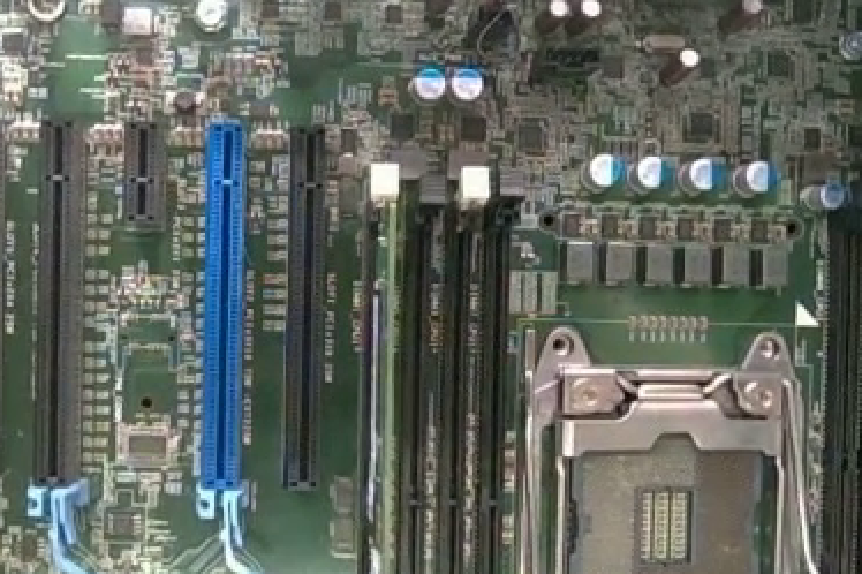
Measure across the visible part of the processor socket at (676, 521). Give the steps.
Actual span ~ 7.9 cm
Endpoints: (517, 518), (807, 525)
Span in the image = sqrt((807 - 517)**2 + (525 - 518)**2) = 290 px
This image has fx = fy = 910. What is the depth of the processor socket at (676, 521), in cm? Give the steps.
Depth = focal length * actual span / span in the image = 910 * 7.9 / 290 = 24.8 cm
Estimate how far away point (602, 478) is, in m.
0.237
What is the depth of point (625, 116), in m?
0.240
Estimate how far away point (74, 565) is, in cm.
21.8
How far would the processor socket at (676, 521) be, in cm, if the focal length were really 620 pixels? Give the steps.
Depth = focal length * actual span / span in the image = 620 * 7.9 / 290 = 16.9 cm
